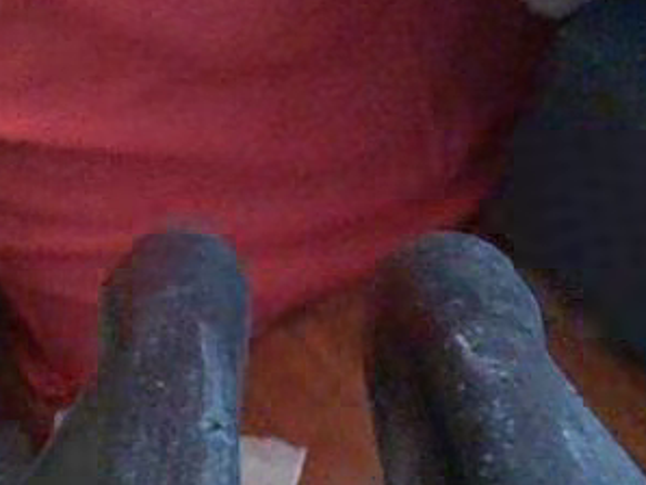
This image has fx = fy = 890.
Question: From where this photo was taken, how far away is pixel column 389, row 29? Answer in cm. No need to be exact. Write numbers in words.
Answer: forty-four centimetres

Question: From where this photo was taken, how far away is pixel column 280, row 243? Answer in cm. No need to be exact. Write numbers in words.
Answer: fifty-two centimetres

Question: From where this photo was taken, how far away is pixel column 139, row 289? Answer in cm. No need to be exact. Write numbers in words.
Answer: nine centimetres

